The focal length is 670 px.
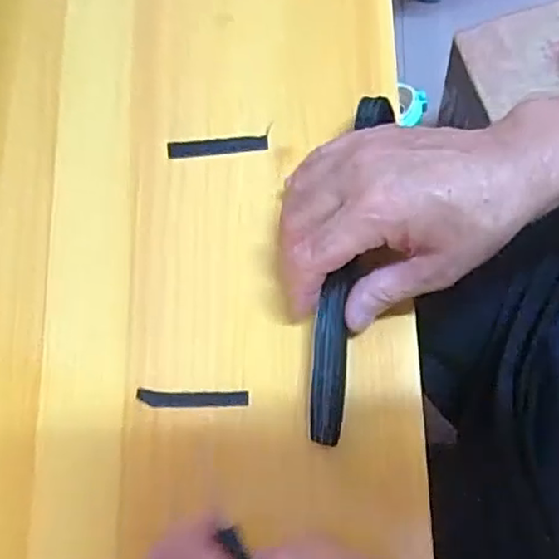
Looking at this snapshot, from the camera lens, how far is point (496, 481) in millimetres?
401

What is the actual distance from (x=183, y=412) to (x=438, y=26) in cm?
87.0

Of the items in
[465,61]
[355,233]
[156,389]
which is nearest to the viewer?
[355,233]

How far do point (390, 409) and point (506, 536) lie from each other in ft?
0.351

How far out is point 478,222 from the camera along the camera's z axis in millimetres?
311

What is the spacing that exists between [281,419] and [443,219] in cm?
14.4

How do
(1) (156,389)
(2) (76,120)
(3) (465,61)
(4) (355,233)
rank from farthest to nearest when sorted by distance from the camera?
(3) (465,61), (2) (76,120), (1) (156,389), (4) (355,233)

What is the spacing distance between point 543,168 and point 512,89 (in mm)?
435

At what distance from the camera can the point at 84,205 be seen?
44.4cm

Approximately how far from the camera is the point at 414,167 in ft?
1.022

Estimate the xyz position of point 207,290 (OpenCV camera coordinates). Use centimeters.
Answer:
(-4.1, 0.7, 39.5)

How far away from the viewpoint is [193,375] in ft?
1.250

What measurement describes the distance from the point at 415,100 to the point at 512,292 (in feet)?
1.173

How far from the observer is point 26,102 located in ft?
1.553

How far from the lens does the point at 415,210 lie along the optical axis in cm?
30.8

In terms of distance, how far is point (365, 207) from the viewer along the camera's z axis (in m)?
0.309

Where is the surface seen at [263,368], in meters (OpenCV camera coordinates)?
(-0.009, 0.051, 0.378)

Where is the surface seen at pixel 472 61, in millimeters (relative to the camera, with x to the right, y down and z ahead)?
(209, -236, 711)

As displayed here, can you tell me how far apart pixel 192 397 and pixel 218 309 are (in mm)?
52

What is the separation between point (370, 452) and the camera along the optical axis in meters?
0.364

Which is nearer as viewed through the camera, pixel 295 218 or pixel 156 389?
pixel 295 218

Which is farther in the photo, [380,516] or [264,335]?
[264,335]

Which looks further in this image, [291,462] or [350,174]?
[291,462]
